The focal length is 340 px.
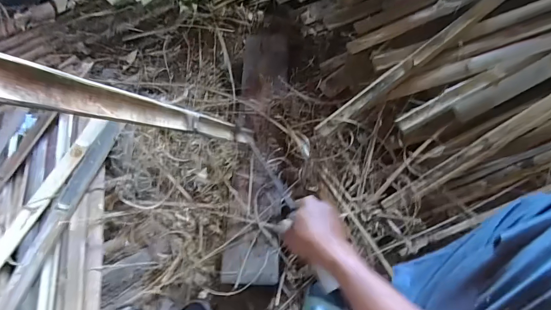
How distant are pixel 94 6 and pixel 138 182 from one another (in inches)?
27.85

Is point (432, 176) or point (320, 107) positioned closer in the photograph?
point (432, 176)

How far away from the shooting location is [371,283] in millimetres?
409

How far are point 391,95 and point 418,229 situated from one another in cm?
29.0

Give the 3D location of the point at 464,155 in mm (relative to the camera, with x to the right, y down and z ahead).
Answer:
(388, 0, 728)

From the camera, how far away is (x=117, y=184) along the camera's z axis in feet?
2.752

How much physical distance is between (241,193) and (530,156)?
0.621 metres

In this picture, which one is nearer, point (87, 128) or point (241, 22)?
point (87, 128)

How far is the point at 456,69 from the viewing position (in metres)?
0.763

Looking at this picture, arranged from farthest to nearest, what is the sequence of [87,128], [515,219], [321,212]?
[87,128] > [321,212] > [515,219]

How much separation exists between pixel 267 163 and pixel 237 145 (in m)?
0.086

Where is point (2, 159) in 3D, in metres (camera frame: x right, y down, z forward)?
(-0.712, 0.011, 0.864)

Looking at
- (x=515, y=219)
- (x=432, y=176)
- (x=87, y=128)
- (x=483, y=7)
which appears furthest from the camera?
(x=87, y=128)

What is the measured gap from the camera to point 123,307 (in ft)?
2.395

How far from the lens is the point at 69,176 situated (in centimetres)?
81.8

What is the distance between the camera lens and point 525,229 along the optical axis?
397 mm

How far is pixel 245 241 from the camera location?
71.7cm

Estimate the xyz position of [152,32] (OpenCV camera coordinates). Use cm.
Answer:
(-39.5, -39.3, 108.9)

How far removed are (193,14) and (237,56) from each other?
249mm

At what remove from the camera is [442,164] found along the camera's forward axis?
0.728m

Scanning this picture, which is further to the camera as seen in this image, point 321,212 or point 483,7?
point 483,7

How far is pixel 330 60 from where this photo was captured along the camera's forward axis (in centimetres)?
95.4

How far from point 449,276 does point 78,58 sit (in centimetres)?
111.9
